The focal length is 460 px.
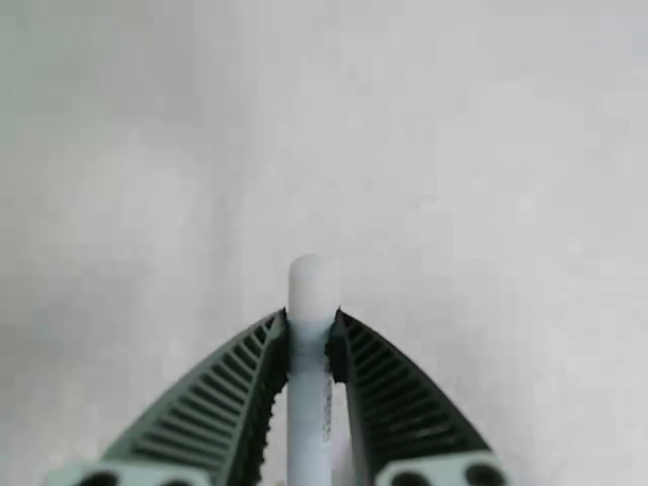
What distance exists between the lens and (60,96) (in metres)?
0.19

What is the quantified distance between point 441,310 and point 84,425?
0.18 m

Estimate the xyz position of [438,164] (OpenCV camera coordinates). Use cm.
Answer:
(5.2, -3.7, 20.6)

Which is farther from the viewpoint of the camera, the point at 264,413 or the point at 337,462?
the point at 337,462

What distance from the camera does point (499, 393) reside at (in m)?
0.23

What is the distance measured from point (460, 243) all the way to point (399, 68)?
0.08 meters

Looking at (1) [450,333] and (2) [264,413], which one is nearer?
(2) [264,413]

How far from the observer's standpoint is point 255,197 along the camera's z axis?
20.3 cm

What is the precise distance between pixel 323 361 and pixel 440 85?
0.439 feet

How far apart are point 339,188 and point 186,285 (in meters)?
0.08

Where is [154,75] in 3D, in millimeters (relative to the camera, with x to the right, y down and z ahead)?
(-70, -71, 189)

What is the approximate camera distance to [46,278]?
20.4 cm

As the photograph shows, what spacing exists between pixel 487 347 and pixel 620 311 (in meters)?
0.07

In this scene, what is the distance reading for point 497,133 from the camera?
0.671ft

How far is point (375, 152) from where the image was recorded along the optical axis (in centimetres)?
20.3

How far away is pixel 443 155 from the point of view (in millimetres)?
205

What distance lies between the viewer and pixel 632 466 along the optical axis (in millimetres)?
241

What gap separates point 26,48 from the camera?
183mm

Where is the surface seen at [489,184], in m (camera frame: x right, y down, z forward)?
(0.076, -0.028, 0.210)

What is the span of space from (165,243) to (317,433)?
115 millimetres

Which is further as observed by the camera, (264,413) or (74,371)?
(74,371)
